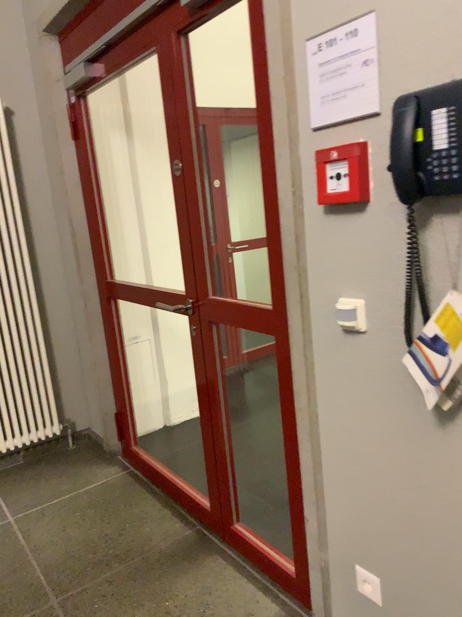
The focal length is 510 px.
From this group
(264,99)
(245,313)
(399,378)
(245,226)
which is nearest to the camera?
(399,378)

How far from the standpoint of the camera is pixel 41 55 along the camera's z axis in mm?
2811

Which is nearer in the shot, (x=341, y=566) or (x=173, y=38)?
(x=341, y=566)

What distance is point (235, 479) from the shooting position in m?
2.70

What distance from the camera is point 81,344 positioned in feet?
10.7

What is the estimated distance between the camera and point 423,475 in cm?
122

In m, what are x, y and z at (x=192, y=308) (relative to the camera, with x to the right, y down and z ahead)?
(-0.15, 0.03, 2.04)

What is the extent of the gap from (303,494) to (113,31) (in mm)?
1927

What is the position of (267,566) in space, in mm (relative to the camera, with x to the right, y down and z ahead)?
(143, 1018, 1962)

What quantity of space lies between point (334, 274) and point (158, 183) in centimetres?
212

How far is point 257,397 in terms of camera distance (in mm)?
3779

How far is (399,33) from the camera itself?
1058 mm

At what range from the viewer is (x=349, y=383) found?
4.48ft

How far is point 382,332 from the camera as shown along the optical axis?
124cm

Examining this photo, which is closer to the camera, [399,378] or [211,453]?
[399,378]

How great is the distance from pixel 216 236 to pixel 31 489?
1845mm

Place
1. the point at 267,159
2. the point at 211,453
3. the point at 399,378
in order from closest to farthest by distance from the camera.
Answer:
the point at 399,378
the point at 267,159
the point at 211,453

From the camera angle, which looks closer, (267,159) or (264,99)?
(264,99)

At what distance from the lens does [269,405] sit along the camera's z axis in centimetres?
365

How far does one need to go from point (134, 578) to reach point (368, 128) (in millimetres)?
1878

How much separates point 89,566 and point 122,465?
0.85 meters

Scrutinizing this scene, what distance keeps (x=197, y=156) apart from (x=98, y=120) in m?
1.32

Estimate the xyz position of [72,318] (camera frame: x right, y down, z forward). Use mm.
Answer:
(-1005, 104, 3246)
